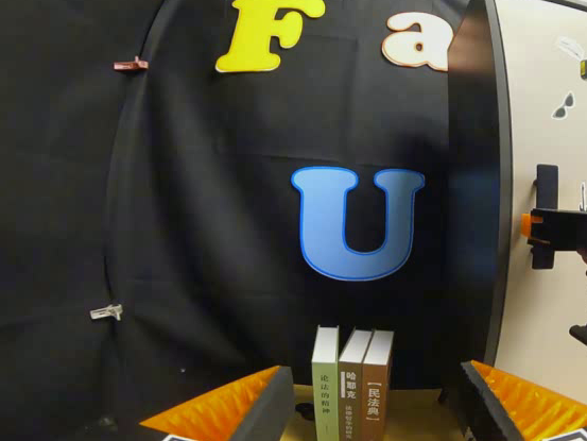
### Assess if pixel (271,339) is at a larger distance from the camera than the cabinet door @ (542,88). Write 1 for yes and 0 for no.
1

### Assess if pixel (195,75) is at a larger distance from the camera than pixel (524,251). Write 1 for yes and 0 for no.
1

### Assess if pixel (528,37) is at a larger distance from the camera than pixel (430,179). Write 1 for yes and 0 for no.
0

### How far is pixel (368,154) from me, looking through this camera? Round it.
83 cm

### Give me the range from the camera to pixel (315,26). Round it.
83 cm

